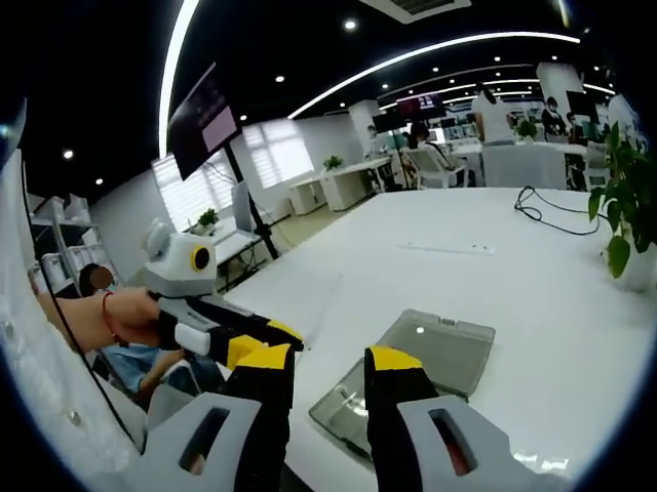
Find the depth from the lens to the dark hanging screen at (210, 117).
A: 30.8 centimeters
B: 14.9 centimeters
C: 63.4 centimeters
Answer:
C
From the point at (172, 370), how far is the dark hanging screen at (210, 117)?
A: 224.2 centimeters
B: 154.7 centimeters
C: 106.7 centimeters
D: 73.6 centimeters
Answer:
C
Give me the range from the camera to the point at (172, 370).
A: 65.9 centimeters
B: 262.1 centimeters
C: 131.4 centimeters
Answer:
A
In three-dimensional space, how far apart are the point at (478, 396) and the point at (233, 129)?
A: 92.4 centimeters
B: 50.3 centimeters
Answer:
A
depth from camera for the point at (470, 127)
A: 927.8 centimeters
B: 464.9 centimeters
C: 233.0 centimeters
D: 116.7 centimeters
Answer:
B
